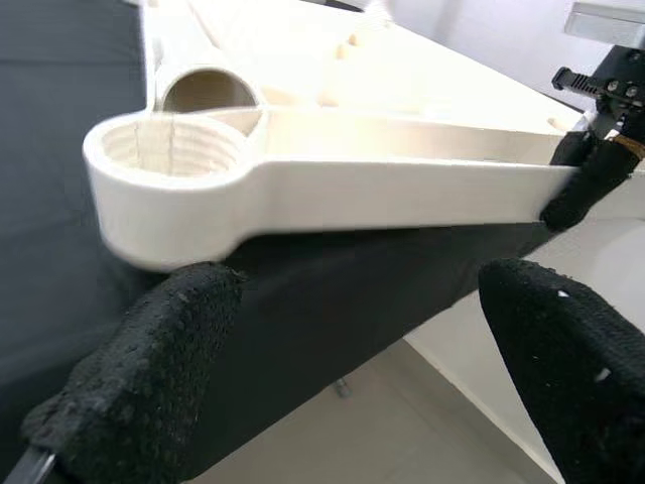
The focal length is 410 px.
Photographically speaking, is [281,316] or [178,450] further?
[281,316]

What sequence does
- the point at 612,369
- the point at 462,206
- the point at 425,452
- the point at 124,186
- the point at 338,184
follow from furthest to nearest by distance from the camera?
the point at 425,452 → the point at 462,206 → the point at 338,184 → the point at 124,186 → the point at 612,369

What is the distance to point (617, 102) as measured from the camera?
0.727ft

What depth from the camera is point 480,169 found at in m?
0.203

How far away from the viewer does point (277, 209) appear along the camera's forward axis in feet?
0.547

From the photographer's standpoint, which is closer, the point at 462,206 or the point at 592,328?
the point at 592,328

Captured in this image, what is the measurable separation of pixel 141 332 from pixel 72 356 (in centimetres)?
8.0

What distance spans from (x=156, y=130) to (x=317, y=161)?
6.1 cm

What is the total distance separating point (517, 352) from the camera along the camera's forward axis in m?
0.084

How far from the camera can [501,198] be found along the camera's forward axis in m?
0.221

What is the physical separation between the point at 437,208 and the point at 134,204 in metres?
0.143

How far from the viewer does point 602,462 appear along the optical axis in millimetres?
61

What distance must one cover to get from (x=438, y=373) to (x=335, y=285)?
75.9cm

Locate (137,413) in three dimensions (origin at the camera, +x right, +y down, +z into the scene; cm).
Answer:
(-2.6, 2.4, 5.8)

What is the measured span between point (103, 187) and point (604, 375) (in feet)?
0.447

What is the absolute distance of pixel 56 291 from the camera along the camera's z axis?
5.50 inches

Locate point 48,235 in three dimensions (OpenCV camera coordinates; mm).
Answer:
(-106, -3, 158)

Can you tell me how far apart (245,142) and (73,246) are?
0.077m

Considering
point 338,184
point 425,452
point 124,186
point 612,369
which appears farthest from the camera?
point 425,452

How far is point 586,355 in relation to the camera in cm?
6.5

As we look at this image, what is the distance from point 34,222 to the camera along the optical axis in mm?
162

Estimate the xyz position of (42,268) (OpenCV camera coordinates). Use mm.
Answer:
(-100, 9, 146)

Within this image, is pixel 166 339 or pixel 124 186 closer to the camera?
pixel 166 339
